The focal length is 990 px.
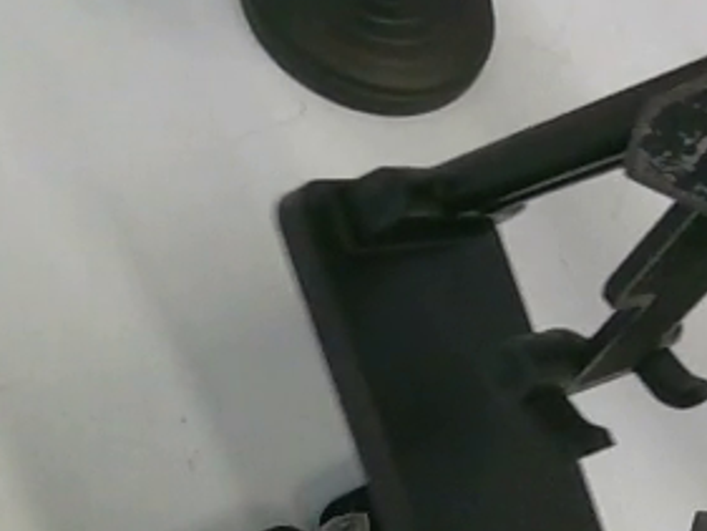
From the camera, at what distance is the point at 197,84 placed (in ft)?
1.37

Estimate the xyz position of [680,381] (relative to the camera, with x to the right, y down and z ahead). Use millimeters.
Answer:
(74, 26, 215)

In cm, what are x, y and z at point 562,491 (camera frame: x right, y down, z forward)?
(5.2, 5.7, 24.1)

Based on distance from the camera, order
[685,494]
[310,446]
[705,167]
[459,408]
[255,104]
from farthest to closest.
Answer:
1. [255,104]
2. [685,494]
3. [310,446]
4. [459,408]
5. [705,167]

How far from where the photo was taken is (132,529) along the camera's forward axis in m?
0.33

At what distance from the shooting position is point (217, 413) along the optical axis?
358 mm

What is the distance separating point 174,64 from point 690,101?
301 mm

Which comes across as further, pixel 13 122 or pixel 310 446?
pixel 13 122

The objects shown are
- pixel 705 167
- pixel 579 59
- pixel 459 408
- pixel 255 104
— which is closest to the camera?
pixel 705 167

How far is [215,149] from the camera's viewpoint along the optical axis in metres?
0.41

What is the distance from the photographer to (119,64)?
0.41 meters

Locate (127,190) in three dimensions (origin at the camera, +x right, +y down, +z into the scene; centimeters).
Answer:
(-8.1, -2.6, 38.9)

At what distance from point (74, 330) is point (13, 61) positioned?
0.354 ft

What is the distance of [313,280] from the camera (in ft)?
0.73

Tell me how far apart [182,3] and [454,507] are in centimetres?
27.8

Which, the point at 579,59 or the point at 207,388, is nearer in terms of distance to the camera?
the point at 207,388

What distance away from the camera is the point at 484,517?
225 millimetres

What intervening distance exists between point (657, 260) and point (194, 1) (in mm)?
292

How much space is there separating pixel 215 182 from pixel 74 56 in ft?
0.23

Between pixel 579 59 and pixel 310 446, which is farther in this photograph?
pixel 579 59

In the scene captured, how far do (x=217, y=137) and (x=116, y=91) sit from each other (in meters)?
0.04

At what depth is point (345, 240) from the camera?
0.23m

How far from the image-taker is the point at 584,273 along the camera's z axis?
42.6 centimetres
